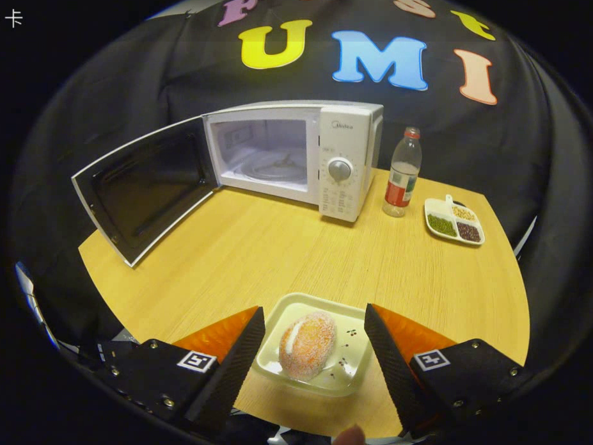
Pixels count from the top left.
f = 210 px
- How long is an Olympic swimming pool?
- 50 meters
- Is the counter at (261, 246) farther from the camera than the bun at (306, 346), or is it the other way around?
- The counter
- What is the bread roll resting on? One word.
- Tray
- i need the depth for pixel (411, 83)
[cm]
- Approximately 46.3 cm
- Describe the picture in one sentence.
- A two-fingered gripper reaches over a wooden table with a bread roll on a pale tray, an open white microwave, a clear bottle and a divided dish of small food pieces, in front of a black cloth with colorful letters.
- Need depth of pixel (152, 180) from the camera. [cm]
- Approximately 35.8 cm
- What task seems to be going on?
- Probably heating bread in the microwave
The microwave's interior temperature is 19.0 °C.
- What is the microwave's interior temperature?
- The microwave's interior temperature is 19.0 °C.
